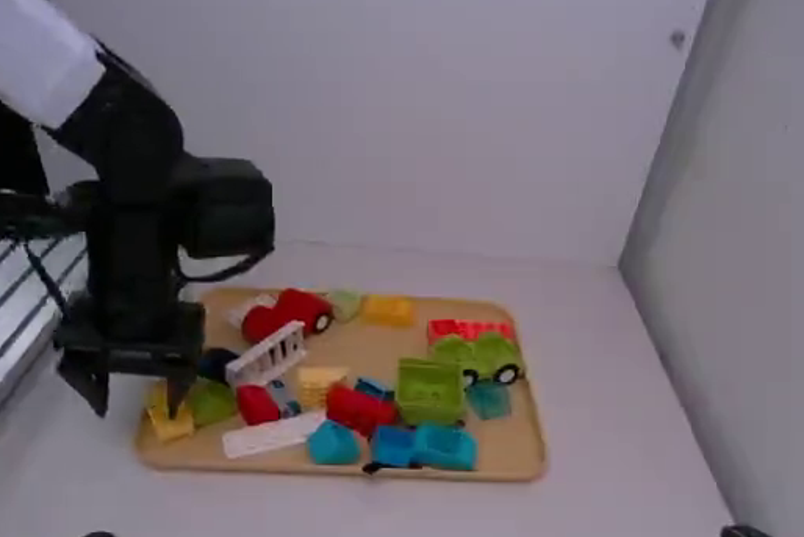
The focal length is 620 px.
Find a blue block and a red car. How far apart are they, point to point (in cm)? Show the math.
Blue block: pixel (333, 445), depth ≈ 54.1 cm
Red car: pixel (302, 307), depth ≈ 68.2 cm
Gap in the image plane ≈ 13.9 cm
Depth gap = 68.2 - 54.1 = 14.1 cm
Total distance = sqrt(gap in the image plane^2 + depth gap^2) = sqrt(13.9^2 + 14.1^2) = 19.8 cm
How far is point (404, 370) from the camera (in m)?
0.603
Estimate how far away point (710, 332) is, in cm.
66.3
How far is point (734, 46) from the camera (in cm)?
66.1
